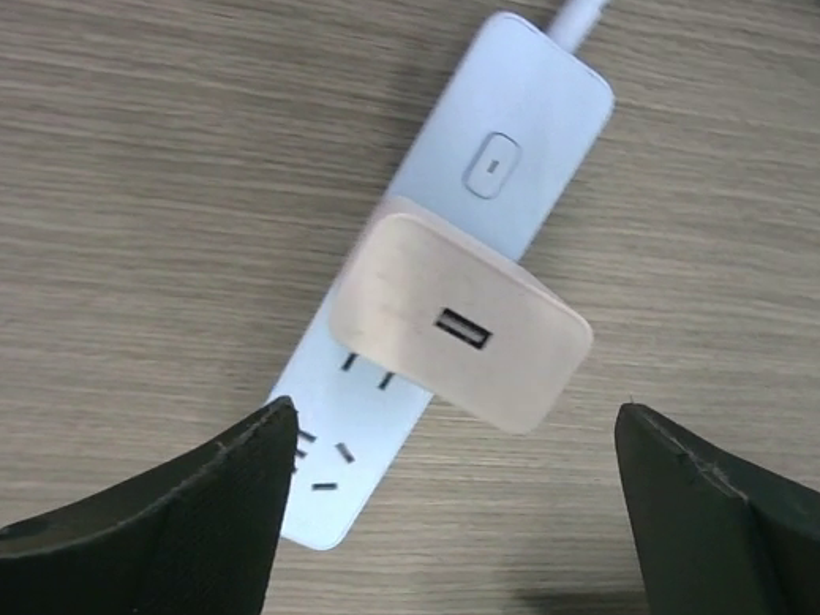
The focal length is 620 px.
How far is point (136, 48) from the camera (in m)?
0.18
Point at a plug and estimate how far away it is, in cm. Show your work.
Pixel: (433, 307)
Endpoints: (351, 257), (564, 383)
Apparent span = sqrt((564 - 351)**2 + (383 - 257)**2) = 247 px
Actual span ~ 5.6 cm
Depth = focal length * actual span / apparent span = 620 * 5.6 / 247 = 14.1 cm
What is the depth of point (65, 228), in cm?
19.1
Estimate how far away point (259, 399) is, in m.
0.22
